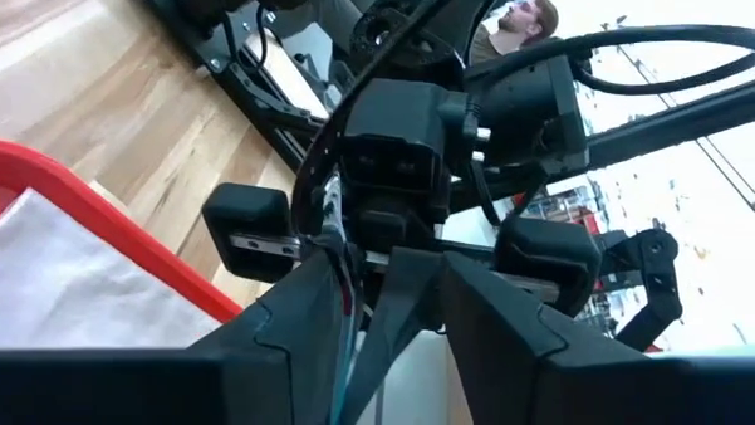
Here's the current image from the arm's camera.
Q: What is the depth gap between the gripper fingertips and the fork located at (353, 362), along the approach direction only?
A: Roughly 0.041 meters.
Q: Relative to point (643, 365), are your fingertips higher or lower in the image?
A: The fingertips are higher in the image.
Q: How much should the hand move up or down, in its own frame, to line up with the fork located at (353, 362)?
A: You'd move 0.066 meters down.
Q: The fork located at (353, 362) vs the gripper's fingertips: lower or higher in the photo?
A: In the photo, the fork located at (353, 362) appears lower than the gripper's fingertips.
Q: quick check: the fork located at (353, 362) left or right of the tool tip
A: Confirmed: left.
